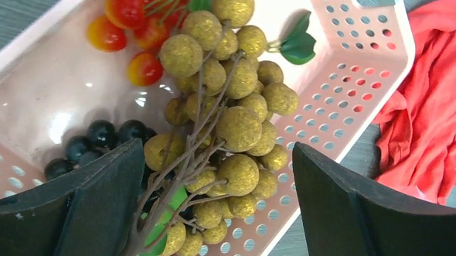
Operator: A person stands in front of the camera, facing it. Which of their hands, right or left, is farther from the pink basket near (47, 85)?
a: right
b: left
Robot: b
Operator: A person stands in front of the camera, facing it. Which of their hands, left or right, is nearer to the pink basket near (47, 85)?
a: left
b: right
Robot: b
